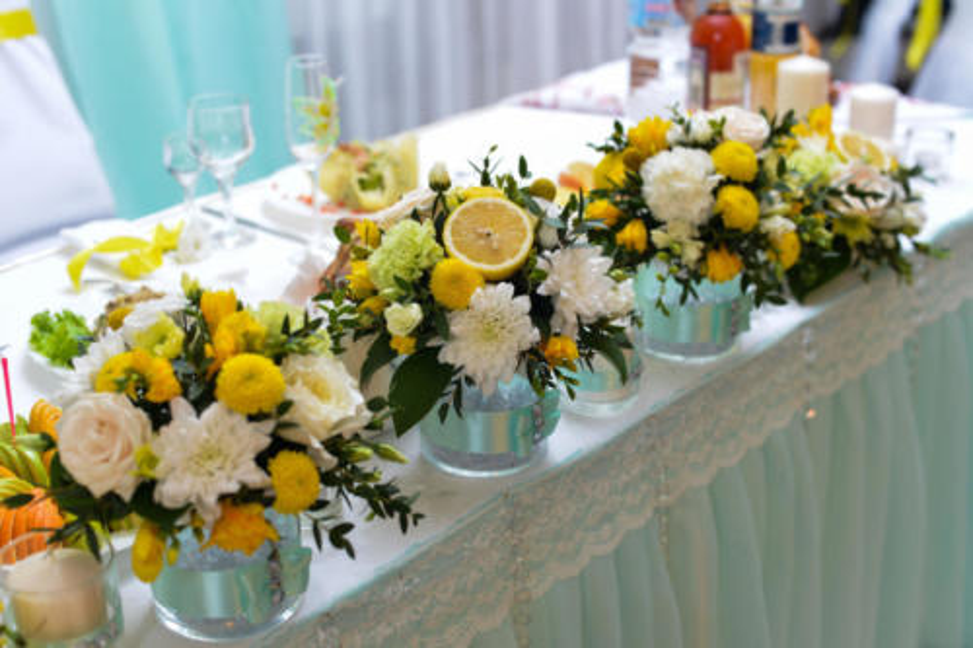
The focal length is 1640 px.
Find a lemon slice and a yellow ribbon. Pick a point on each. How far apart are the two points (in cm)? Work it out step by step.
Lemon slice: pixel (489, 236), depth ≈ 124.7 cm
Yellow ribbon: pixel (135, 250), depth ≈ 181.7 cm
Offset across the image ≈ 39.1 cm
Depth offset = 181.7 − 124.7 = 57.0 cm
Straight-line distance = √(offset across the image² + depth offset²) = √(39.1² + 57.0²) = 69.1 cm
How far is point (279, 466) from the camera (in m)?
1.086
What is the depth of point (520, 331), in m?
1.206
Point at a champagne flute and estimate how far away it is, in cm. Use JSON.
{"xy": [312, 125], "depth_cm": 176.8}
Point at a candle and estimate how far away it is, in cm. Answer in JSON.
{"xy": [57, 594], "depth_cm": 106.8}
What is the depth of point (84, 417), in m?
1.067
